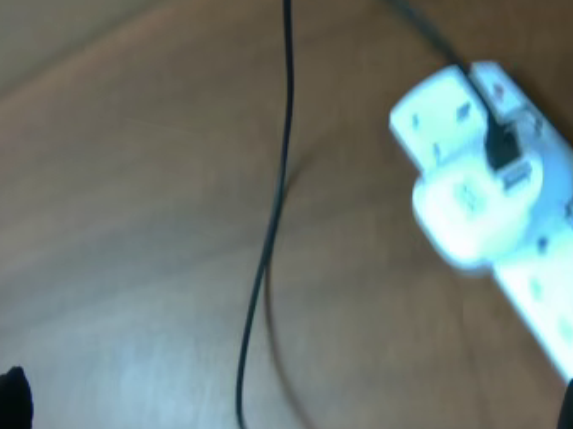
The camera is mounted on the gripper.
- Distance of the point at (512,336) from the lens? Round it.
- 28 cm.
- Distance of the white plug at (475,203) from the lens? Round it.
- 24 cm.
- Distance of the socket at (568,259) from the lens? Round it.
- 25 cm.
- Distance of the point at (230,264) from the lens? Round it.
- 36 cm.
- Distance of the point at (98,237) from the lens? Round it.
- 41 cm.
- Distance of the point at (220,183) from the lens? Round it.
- 38 cm.
